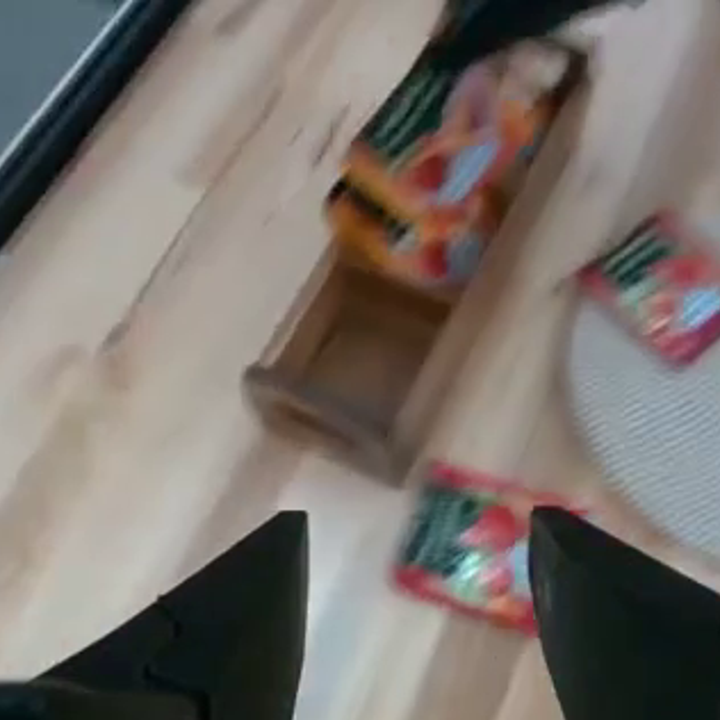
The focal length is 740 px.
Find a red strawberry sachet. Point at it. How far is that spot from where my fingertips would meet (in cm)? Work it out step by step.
Where the fingertips would meet: pixel (424, 546), depth ≈ 11.0 cm
Red strawberry sachet: pixel (465, 547), depth ≈ 33.9 cm
Ahead = object depth - fingertip depth = 33.9 - 11.0 = 22.9 cm
Right of the fingertips ≈ 4.1 cm
Down from the fingertips ≈ 4.1 cm
Total distance = √(ahead² + right² + down²) = √(22.9² + 4.1² + 4.1²) = 23.6 cm
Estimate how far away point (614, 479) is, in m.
0.344
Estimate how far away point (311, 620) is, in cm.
33.8
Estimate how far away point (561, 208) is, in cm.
41.3
